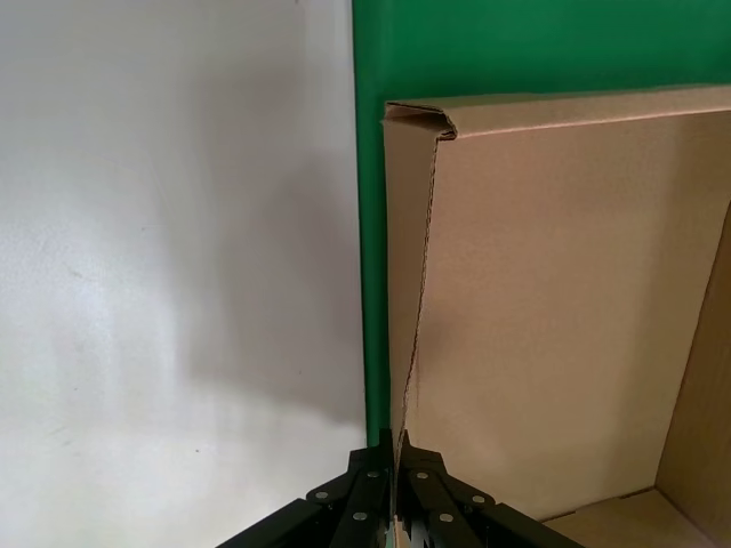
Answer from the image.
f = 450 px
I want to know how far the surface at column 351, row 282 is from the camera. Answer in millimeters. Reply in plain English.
From the lens, the surface at column 351, row 282 is about 190 mm away.

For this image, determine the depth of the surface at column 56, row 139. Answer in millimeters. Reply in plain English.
In camera coordinates, the surface at column 56, row 139 has a depth of 140 mm.

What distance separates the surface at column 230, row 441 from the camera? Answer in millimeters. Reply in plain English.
The camera is separated from the surface at column 230, row 441 by 193 mm.

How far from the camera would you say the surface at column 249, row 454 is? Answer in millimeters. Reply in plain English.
From the lens, the surface at column 249, row 454 is about 199 mm away.

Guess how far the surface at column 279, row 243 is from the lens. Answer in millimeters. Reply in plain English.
Measured from the camera, the surface at column 279, row 243 is 177 mm away.

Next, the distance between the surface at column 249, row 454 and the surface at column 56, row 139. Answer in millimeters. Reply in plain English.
Going straight from the surface at column 249, row 454 to the surface at column 56, row 139 covers 144 mm.

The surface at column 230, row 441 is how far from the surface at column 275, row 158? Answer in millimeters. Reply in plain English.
The Euclidean distance from the surface at column 275, row 158 to the surface at column 230, row 441 measures 121 mm.

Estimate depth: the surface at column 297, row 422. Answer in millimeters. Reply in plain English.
In this image, the depth of the surface at column 297, row 422 is roughly 202 mm.

